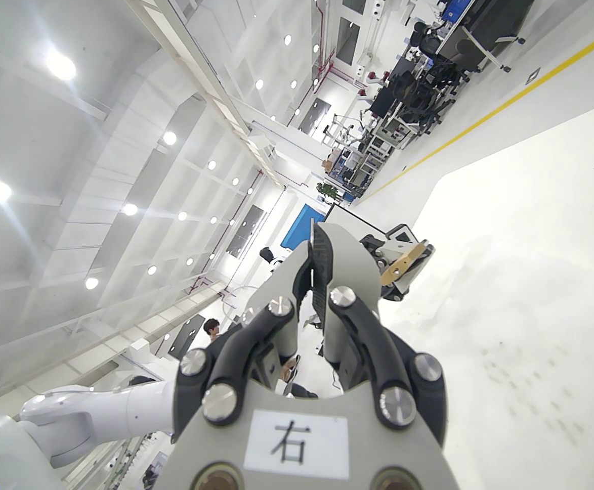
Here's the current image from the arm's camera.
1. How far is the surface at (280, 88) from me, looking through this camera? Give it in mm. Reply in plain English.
Seen from the camera, the surface at (280, 88) lies at a depth of 5052mm.
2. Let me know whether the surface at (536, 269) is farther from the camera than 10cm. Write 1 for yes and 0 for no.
1
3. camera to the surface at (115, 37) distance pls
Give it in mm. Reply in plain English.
The surface at (115, 37) has a depth from the camera of 2194mm.
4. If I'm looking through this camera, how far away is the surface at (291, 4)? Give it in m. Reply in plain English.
From the lens, the surface at (291, 4) is about 3.675m away.
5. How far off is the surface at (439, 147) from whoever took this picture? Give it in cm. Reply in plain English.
Looking through the camera, the surface at (439, 147) is about 305.7cm away.
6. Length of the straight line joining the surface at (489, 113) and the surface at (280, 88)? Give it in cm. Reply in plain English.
Between the surface at (489, 113) and the surface at (280, 88), the distance is 414.8cm.
